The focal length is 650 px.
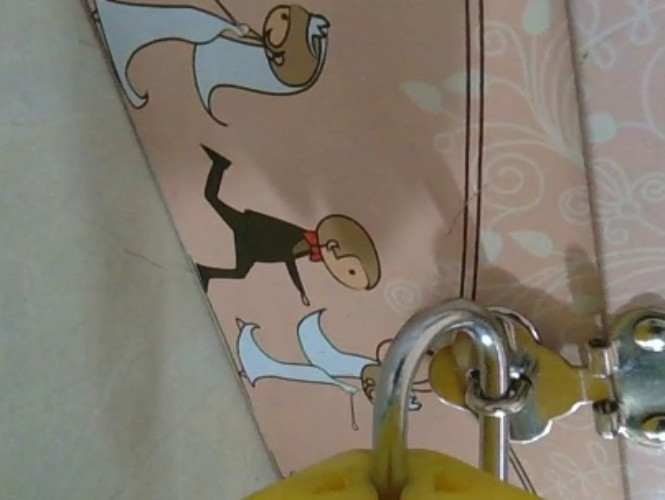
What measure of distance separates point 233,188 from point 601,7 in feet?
0.199

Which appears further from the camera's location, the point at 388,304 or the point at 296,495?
the point at 388,304

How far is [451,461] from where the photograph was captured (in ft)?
0.276

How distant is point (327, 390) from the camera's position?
123 mm

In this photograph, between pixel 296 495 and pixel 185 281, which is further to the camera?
pixel 185 281

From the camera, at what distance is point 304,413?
0.421 ft

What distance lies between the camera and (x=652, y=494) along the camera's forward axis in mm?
105

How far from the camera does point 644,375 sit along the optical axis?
9.3cm

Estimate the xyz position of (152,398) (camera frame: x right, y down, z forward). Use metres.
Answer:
(-0.029, 0.024, 0.109)

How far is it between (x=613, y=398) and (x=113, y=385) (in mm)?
77

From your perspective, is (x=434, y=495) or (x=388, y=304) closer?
(x=434, y=495)

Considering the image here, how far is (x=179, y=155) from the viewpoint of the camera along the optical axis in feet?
0.350

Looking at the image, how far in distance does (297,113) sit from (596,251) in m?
0.047

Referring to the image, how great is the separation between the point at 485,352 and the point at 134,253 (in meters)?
0.057

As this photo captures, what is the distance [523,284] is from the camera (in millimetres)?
95

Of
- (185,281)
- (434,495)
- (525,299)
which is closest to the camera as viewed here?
(434,495)

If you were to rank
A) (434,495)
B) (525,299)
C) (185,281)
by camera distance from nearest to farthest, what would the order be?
(434,495) → (525,299) → (185,281)

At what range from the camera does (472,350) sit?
0.098 metres

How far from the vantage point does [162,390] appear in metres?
0.111

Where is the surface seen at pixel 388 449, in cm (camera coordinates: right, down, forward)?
(0.7, 2.6, 8.3)

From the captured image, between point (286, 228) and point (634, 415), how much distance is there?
0.062 m

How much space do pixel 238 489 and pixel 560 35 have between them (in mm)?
99

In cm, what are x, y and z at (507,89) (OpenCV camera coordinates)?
(2.3, -2.1, 8.3)
